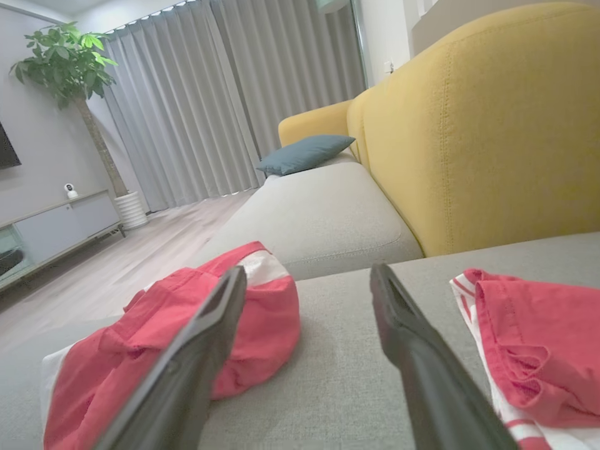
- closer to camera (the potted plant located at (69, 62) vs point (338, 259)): point (338, 259)
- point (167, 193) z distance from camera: 407 centimetres
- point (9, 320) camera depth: 169 centimetres
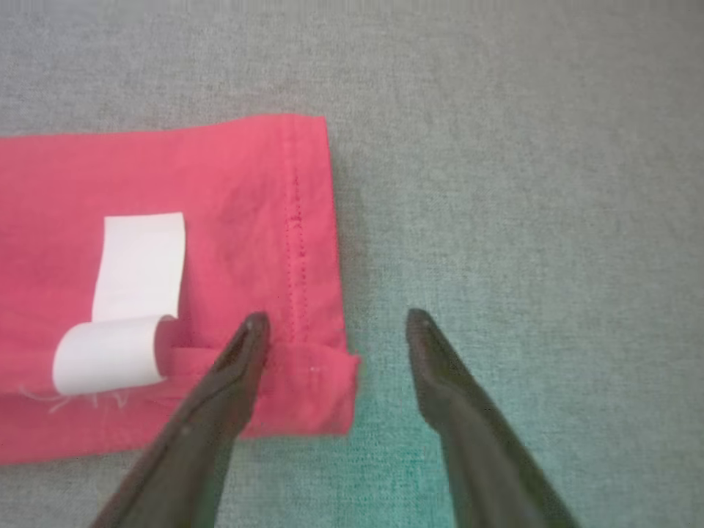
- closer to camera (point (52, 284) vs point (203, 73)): point (52, 284)
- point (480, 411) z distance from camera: 7 centimetres
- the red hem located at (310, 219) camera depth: 12 centimetres
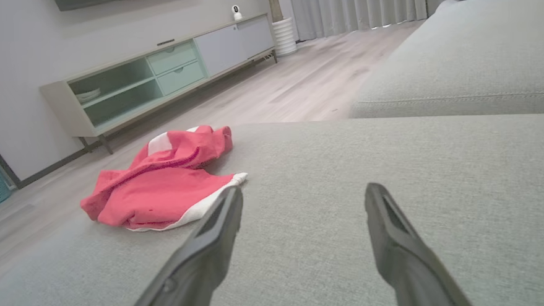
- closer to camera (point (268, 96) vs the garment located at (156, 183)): the garment located at (156, 183)
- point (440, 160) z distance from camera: 28 centimetres
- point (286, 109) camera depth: 182 centimetres
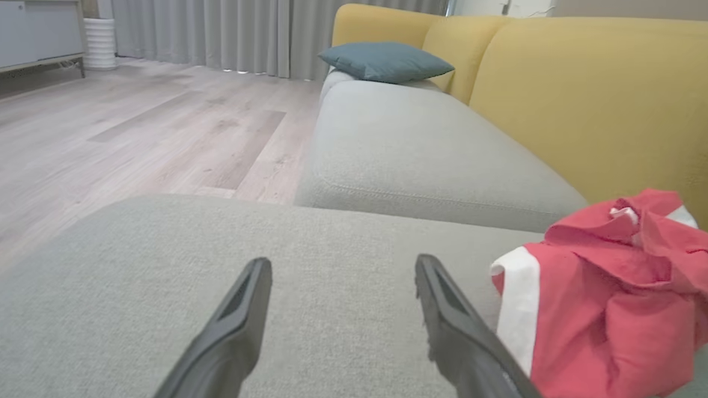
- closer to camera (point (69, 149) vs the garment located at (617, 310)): the garment located at (617, 310)
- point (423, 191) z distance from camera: 63 centimetres
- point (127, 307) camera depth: 26 centimetres
